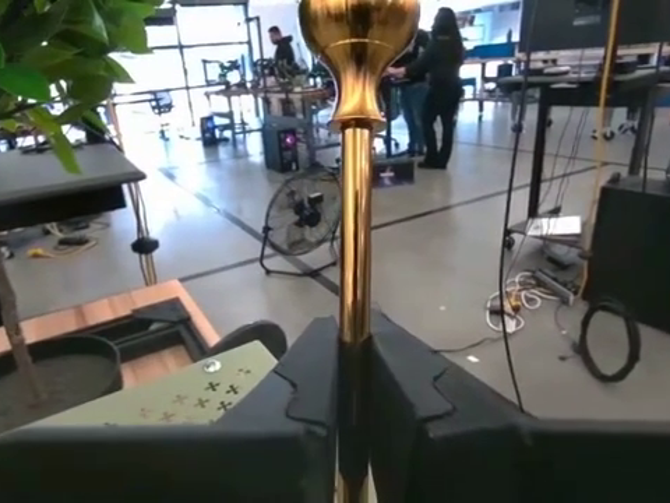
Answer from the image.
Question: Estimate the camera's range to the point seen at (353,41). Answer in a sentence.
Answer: Along the camera's viewing axis, the point seen at (353,41) is 9.1 cm out.

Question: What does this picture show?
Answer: A gripper's dark jaws are closed around a shiny upright rod in a large workshop-like room with desks, cables, a floor fan and a few people in the background.

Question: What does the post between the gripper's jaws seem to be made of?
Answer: It seems to be made of polished metal.

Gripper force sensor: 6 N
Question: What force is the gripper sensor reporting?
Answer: 6 N

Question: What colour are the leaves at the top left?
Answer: The leaves are green.

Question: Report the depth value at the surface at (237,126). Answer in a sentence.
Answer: From the lens, the surface at (237,126) is about 532.5 cm away.

